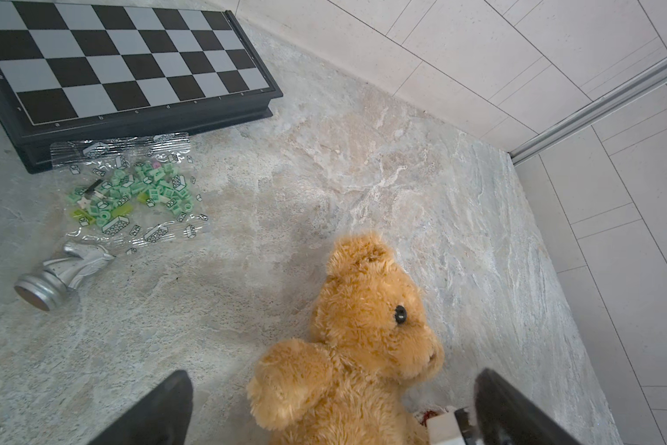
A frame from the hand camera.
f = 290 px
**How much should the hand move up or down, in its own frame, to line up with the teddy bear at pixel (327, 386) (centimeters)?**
Move the gripper 10.6 cm down.

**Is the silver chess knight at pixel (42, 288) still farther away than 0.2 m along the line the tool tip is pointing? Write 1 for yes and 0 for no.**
0

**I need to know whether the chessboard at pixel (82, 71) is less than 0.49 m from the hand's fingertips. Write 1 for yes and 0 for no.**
1

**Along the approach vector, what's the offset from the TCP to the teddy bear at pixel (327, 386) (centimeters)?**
7.4 cm more.

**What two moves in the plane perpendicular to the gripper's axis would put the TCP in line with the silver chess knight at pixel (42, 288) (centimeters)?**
Move 18.9 cm left and 3.7 cm down.

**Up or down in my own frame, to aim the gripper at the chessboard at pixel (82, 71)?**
The gripper should go up.

